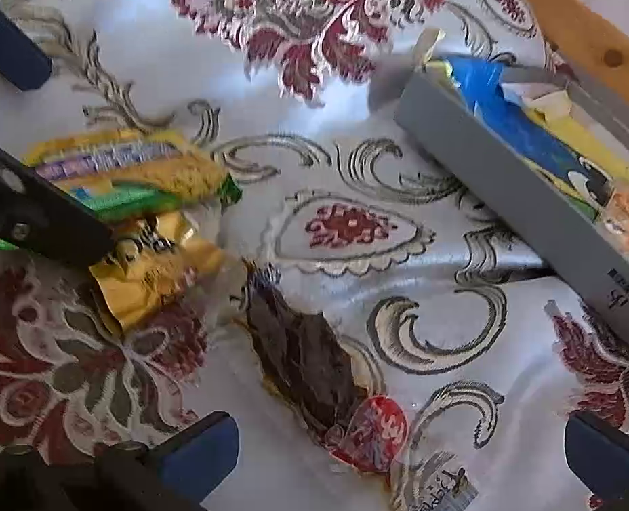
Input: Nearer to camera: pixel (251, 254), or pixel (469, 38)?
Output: pixel (251, 254)
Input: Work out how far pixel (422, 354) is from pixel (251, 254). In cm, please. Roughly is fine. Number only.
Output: 8
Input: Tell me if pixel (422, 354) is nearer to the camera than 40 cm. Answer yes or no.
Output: yes
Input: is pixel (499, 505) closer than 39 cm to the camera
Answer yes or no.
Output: yes
